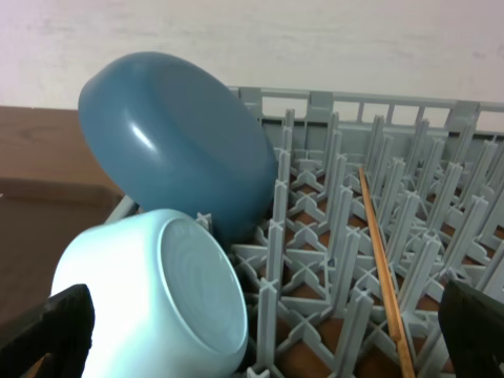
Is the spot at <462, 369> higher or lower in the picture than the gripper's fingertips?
lower
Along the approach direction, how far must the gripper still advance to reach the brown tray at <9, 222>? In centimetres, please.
24.2cm
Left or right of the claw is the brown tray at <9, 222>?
left
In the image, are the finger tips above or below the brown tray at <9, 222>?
below
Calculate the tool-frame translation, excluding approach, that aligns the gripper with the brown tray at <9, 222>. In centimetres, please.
27.8cm to the left / 11.4cm down
